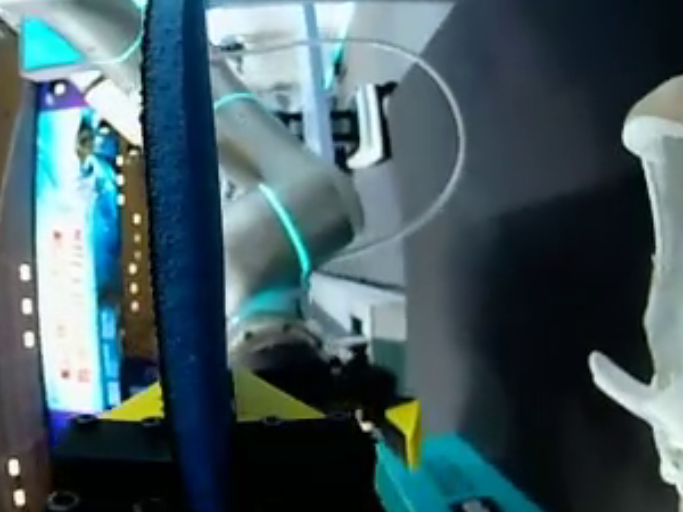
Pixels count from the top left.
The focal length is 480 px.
What depth does the camera see the point at [506, 110] at in feet? No need to be exact.
Answer:
2 feet.
What's the z-distance of the point at [85, 119] from the camera?
[A] 4 feet [B] 18 feet [C] 9 feet [D] 39 feet
Answer:
[B] 18 feet
Compute the depth of the point at [62, 392] in camera coordinates.
[A] 18 feet [B] 4 feet [C] 9 feet [D] 2 feet
Answer:
[A] 18 feet
